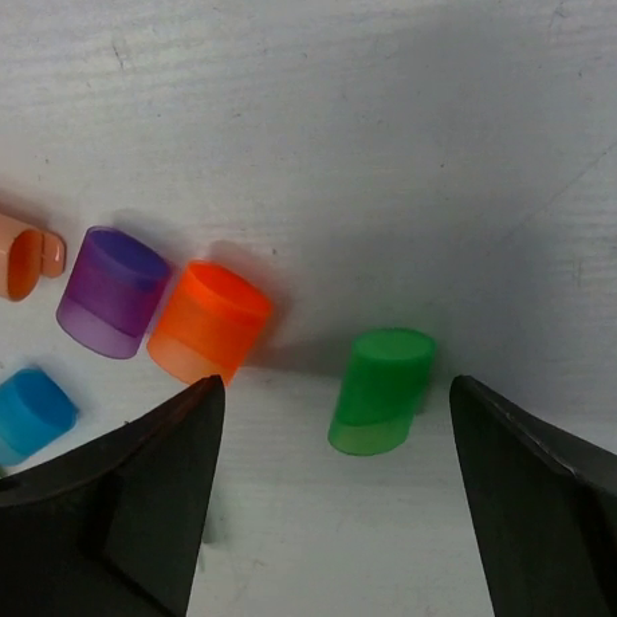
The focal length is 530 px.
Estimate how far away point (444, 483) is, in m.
0.165
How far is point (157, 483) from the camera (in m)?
0.096
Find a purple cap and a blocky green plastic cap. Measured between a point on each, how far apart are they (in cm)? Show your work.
Purple cap: pixel (120, 278), depth ≈ 14.1 cm
Blocky green plastic cap: pixel (385, 385), depth ≈ 14.5 cm
Offset in the image plane ≈ 7.7 cm
Depth offset = 14.5 - 14.1 = 0.4 cm
Distance = √(offset in the image plane² + depth offset²) = √(7.7² + 0.4²) = 7.7 cm
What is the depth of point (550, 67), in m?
0.114
